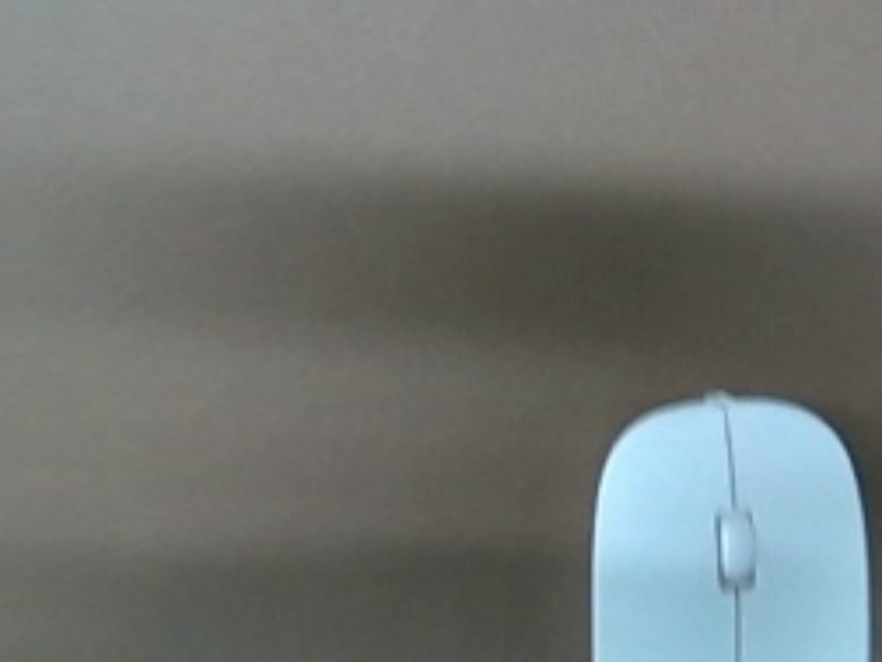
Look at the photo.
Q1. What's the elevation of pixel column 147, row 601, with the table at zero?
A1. Measured up from the table, pixel column 147, row 601 is at 0.0 cm.

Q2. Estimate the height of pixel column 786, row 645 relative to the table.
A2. Measured up from the table, pixel column 786, row 645 is at 1.7 cm.

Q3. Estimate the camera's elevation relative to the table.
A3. The lens's height over the table is 26.3 cm.

